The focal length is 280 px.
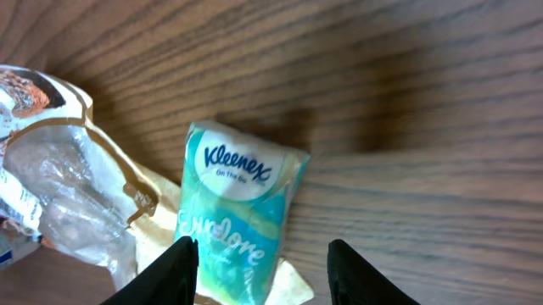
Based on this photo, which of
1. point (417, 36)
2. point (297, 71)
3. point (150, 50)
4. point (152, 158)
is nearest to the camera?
point (417, 36)

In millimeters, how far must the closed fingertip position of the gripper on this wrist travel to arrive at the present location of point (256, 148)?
40

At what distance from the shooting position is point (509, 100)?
9.7 centimetres

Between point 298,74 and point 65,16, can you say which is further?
point 65,16

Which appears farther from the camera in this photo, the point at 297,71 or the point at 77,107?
the point at 77,107

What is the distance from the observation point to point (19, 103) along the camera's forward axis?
0.157m

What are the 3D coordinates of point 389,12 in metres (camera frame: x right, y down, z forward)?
(0.045, -0.052, 0.102)

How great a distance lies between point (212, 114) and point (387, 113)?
84 millimetres

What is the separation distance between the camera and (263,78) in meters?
0.128

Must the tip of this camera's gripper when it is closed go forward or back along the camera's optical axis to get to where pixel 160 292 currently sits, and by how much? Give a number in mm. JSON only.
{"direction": "back", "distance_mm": 30}

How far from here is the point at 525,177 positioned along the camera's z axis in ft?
0.337

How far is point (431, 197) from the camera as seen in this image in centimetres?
11.7

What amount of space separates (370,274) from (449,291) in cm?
9.2

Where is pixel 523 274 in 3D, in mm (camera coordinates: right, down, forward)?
(106, 51, 114)

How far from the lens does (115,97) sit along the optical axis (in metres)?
0.166

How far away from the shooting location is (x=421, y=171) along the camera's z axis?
115 mm

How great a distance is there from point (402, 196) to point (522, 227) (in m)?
0.044

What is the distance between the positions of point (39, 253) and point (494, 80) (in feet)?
1.223

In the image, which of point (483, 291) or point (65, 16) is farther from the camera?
point (65, 16)

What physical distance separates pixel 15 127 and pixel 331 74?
0.183 m

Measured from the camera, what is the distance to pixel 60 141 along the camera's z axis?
6.27 inches

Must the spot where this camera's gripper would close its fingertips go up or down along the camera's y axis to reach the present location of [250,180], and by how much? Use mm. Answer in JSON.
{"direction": "up", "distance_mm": 23}

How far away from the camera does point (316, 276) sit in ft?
0.502

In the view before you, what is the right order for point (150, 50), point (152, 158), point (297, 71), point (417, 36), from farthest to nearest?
1. point (152, 158)
2. point (150, 50)
3. point (297, 71)
4. point (417, 36)

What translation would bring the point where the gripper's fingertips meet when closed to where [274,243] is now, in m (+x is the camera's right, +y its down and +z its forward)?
(0.002, 0.003, 0.017)

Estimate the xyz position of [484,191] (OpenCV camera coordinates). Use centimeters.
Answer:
(8.6, 1.6, 10.9)

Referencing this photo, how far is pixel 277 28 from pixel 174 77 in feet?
0.203
